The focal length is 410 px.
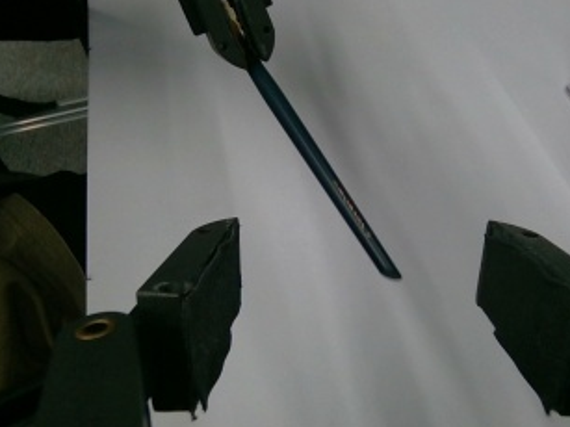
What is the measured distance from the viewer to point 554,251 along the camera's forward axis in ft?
0.251

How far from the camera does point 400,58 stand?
29.1 cm

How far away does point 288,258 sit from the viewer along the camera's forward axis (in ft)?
0.738

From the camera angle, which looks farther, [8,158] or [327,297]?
[8,158]

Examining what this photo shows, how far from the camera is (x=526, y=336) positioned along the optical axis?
3.00 inches

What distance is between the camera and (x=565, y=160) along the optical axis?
229 millimetres

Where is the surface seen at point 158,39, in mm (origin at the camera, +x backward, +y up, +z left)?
(-337, 141, 101)

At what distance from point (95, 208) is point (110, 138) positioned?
0.186ft

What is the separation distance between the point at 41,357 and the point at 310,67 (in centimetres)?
29.2

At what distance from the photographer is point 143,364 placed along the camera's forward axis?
2.58 inches

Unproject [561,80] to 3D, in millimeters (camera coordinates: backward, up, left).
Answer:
(-260, 91, -190)

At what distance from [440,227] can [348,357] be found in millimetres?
88

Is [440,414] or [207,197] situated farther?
[207,197]

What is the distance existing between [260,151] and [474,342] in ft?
0.552

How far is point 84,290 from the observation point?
13.22 inches

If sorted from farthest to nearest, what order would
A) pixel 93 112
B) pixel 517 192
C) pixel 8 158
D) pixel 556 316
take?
pixel 8 158 > pixel 93 112 > pixel 517 192 > pixel 556 316

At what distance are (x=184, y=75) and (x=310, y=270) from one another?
0.187 meters

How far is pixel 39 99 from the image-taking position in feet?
3.938

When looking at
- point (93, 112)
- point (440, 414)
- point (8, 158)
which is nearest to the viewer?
point (440, 414)

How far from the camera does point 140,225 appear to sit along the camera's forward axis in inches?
9.87

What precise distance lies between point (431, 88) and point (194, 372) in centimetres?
26.0

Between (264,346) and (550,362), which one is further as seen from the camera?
(264,346)

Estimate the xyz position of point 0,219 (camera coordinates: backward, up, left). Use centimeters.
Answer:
(-36.3, -0.6, 24.0)
